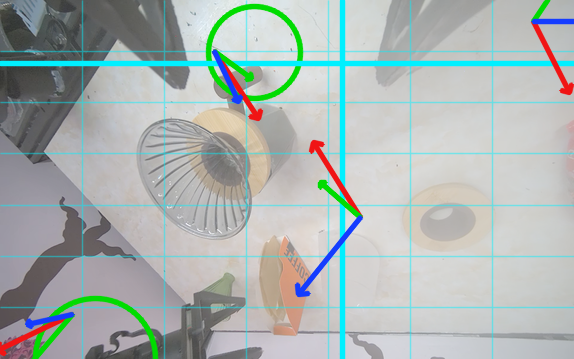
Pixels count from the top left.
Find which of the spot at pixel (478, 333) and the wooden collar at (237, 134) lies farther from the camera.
spot at pixel (478, 333)

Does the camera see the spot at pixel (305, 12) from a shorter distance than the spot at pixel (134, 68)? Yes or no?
yes

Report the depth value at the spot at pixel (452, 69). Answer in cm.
21.4

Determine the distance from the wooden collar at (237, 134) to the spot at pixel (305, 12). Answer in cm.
15.5

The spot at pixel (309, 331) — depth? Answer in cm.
58.6

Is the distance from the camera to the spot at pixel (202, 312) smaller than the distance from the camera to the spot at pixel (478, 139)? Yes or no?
no

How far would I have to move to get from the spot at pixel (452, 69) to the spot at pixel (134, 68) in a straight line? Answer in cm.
43.7

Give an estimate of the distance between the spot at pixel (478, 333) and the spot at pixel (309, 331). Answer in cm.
38.4

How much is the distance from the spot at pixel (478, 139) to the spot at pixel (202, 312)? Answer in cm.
44.4

